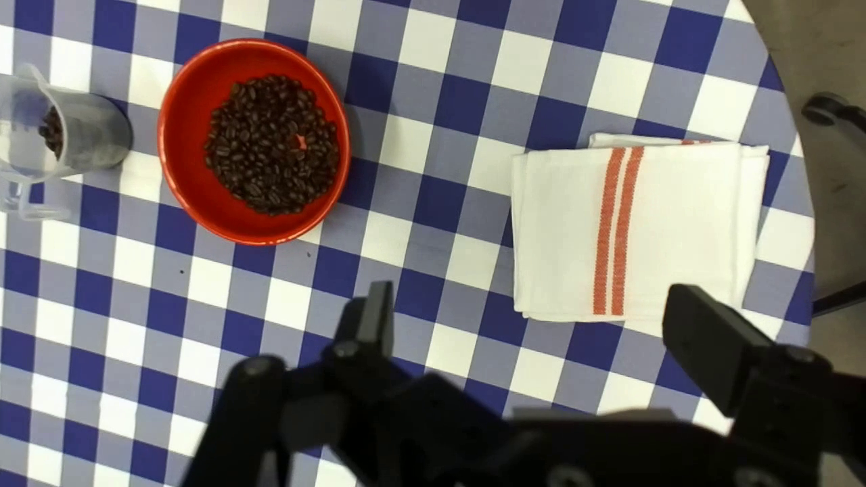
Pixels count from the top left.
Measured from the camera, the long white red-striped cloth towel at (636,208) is 40.3 cm away.
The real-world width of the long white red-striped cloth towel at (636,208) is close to 19.2 cm.
